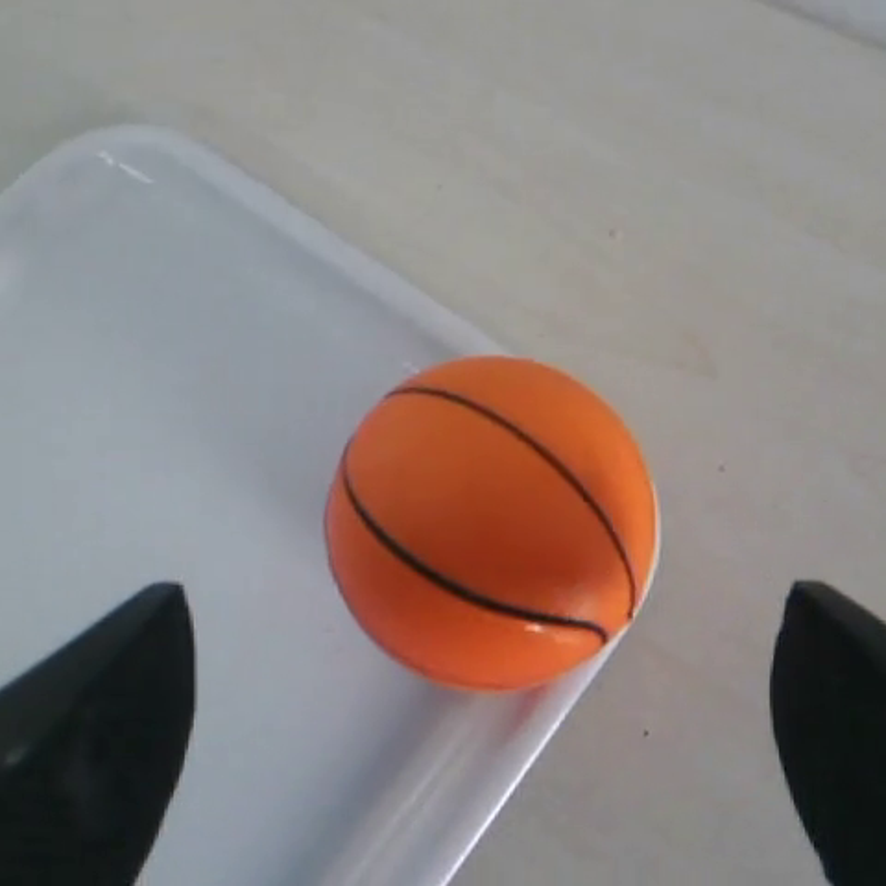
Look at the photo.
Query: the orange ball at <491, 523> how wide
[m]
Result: Roughly 0.057m
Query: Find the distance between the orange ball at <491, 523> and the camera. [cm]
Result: Roughly 14.3cm
